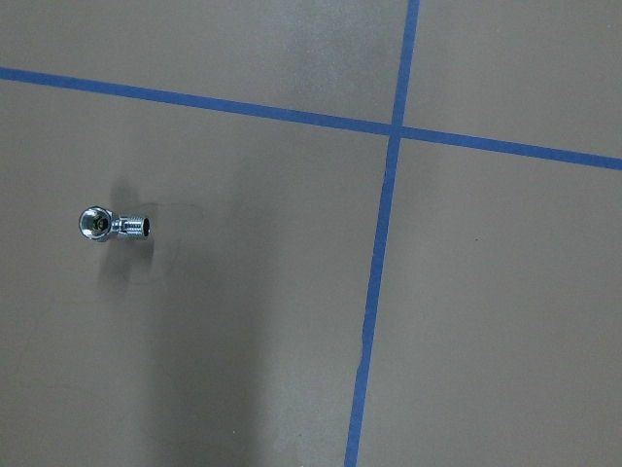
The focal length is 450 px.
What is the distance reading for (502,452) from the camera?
1.244ft

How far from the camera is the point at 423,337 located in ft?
1.258

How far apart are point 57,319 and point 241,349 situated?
0.156 m

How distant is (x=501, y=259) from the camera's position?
389mm

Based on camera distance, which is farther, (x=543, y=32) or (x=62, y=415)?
(x=543, y=32)

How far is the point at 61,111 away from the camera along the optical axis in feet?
1.269

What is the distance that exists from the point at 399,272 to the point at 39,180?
0.319 metres

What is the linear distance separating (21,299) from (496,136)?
0.430 meters

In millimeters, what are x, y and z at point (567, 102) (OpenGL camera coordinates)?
(227, 115, -398)

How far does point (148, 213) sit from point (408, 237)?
0.737ft

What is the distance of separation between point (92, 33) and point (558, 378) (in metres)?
0.503

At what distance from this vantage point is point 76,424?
372 mm

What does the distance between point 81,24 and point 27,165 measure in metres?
0.132

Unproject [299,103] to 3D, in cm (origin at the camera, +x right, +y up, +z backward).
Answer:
(-1.0, 11.2, -39.2)

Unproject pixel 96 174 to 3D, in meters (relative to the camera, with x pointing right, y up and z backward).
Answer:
(-0.184, 0.049, -0.384)

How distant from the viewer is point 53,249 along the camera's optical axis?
380 millimetres

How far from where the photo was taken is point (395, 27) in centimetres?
39.8

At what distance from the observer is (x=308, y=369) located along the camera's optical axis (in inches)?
14.93

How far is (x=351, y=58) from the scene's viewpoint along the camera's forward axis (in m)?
0.395
